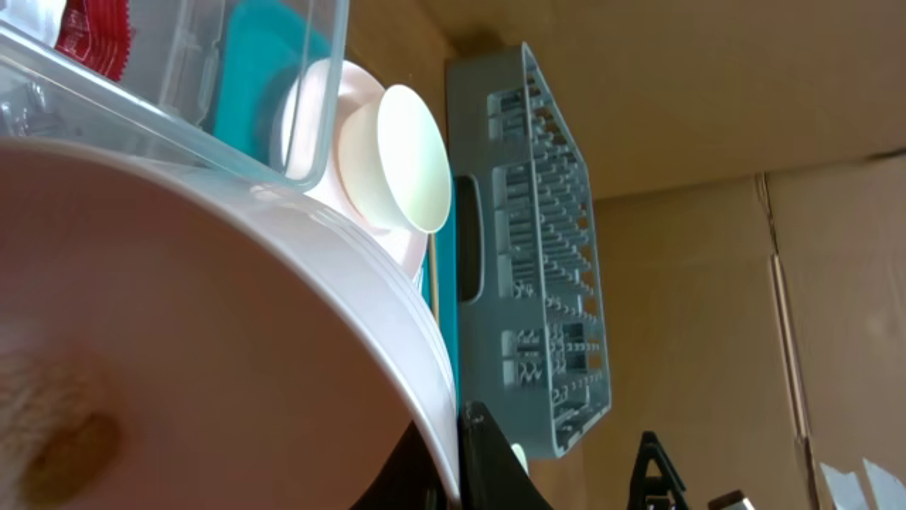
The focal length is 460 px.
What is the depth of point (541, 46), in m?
0.63
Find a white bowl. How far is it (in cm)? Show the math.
Pixel: (373, 162)
Edge pixels: (370, 104), (420, 230)
Size in the image = sqrt((420 - 370)^2 + (230 - 104)^2) = 136 px
Physical size: about 10.3 cm
Depth = focal length * physical size / size in the image = 460 * 10.3 / 136 = 34.8 cm
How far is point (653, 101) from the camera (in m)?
0.76
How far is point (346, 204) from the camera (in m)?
0.35
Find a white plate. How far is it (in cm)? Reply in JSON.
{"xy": [404, 242], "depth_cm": 39.9}
